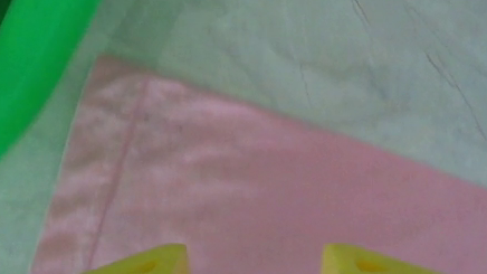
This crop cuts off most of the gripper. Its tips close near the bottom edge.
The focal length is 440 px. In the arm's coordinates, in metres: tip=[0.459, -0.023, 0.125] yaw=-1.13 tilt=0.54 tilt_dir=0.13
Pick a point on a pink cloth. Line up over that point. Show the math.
Pink cloth: at (347, 211)
Going straight down, the gripper lands at: (211, 193)
Error right in the picture ≈ 0.062 m
Error up in the picture ≈ -0.011 m
Picture right, in the arm's axes = (cos(yaw), sin(yaw)) = (cos(-1.13), sin(-1.13)) = (0.427, -0.904)
Picture up, in the arm's axes = (-sin(yaw), cos(yaw)) = (0.904, 0.427)
Move = error right × picture right + error up × picture up = 0.062 × (0.427, -0.904) + (-0.011) × (0.904, 0.427) = (0.017, -0.061) m
New position = tip + move = (0.459, -0.023) + (0.017, -0.061) = (0.476, -0.084) m
Length of the move = √(0.017² + (-0.061)²) = 0.063 m
Lined up already (within 0.02 m)? 0.063 ≥ 0.02, so no
